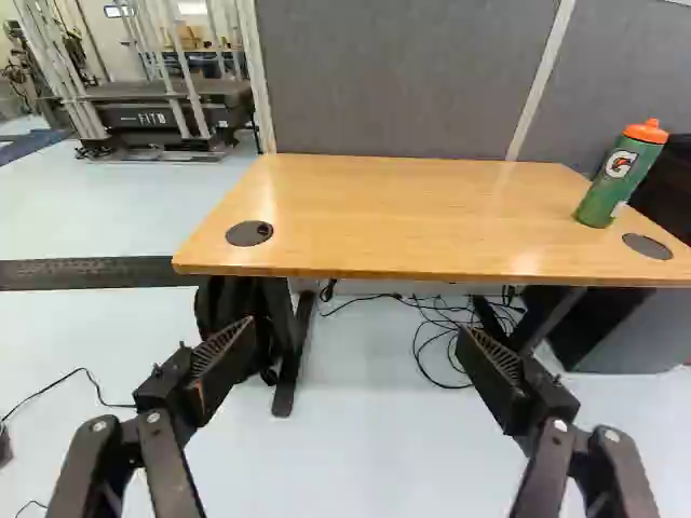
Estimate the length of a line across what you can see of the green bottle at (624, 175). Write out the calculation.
Real size ≈ 7.6 cm
Endpoints: (603, 162), (638, 184)
Apparent size = √((638 - 603)² + (184 - 162)²) = 41 px
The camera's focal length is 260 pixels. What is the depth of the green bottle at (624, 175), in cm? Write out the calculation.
Distance = focal length × real size / apparent size = 260 × 7.6 / 41 = 48.2 cm
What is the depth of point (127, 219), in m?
1.903
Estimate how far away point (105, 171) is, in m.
2.606
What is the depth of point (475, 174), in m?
0.789
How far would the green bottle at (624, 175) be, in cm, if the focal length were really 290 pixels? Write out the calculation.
Distance = focal length × real size / apparent size = 290 × 7.6 / 41 = 53.8 cm
